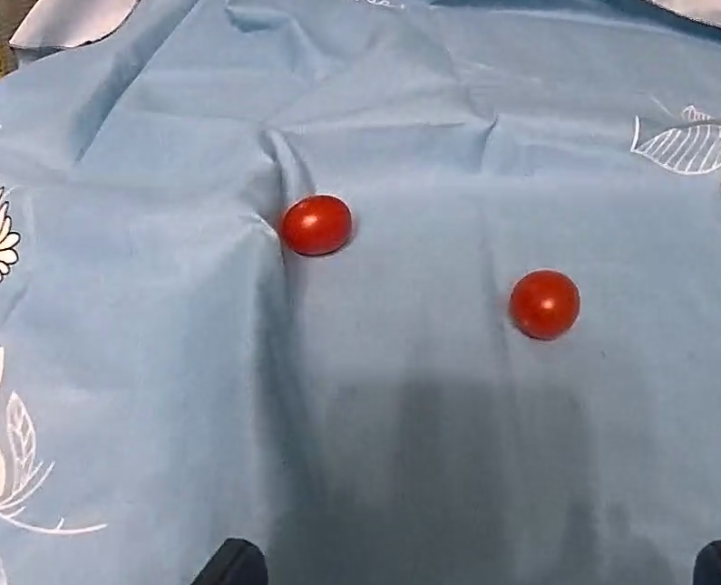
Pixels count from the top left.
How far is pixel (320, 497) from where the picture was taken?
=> Pixel (320, 497) sits about 17.0cm away.
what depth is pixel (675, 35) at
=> Close to 47.3cm.
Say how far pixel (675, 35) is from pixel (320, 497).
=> About 56.4cm apart.
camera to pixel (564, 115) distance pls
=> Estimated at 28.1cm.
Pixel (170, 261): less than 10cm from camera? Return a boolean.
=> False
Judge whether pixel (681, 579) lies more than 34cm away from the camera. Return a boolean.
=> False
